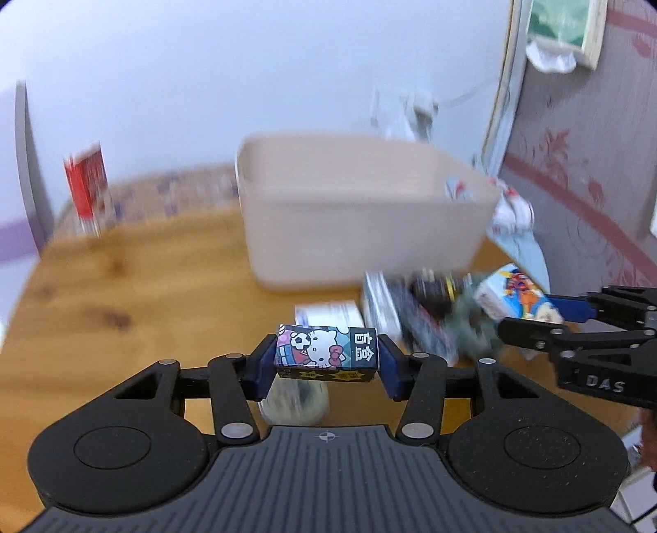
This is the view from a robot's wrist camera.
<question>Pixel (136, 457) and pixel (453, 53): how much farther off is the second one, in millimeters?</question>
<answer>About 531 mm.</answer>
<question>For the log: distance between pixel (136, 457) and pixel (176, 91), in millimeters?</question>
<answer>About 633 mm.</answer>
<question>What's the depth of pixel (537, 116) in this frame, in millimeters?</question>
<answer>About 596 mm.</answer>
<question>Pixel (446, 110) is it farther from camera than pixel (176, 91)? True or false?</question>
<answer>True.</answer>
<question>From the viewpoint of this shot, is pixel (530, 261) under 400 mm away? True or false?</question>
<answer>False.</answer>
